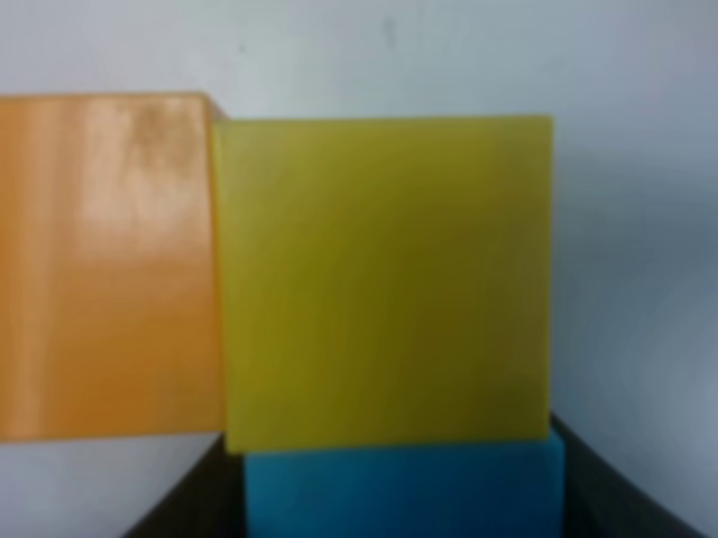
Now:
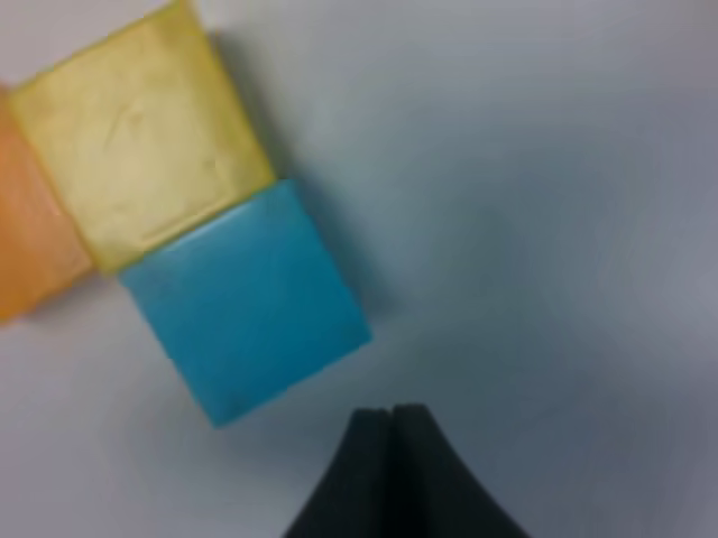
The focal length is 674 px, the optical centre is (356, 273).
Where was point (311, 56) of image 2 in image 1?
[594, 208]
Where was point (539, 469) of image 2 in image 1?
out of view
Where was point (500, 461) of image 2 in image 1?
out of view
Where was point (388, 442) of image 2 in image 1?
on the gripper
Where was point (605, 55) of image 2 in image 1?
out of view
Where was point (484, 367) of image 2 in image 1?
out of view
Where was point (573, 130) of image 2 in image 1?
out of view
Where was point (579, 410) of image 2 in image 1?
out of view
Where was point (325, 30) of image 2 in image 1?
[628, 184]
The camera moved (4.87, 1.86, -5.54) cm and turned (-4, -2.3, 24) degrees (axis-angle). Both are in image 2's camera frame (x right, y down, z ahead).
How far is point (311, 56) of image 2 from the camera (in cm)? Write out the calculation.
Same point in image 1: (594, 208)
Lens distortion: small
Corrected for the turn = (594, 208) rotated by (4, 2.3, -24) degrees = (569, 60)
Shift in x = 569 - 311 = 258 px
Pixels from centre = 569 - 356 = 213 px
Depth = (focal length × move right - pixels from centre × move ahead) / shift = (674 × 4.87 - 213 × (-5.54)) / 258 = (3282.38 - (-1180.02)) / 258 = 4462.4 / 258 = 17.3 cm
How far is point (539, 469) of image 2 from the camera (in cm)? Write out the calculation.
Same point in image 1: out of view, so can't triangulate
Depth by eye ≈ 19.8 cm
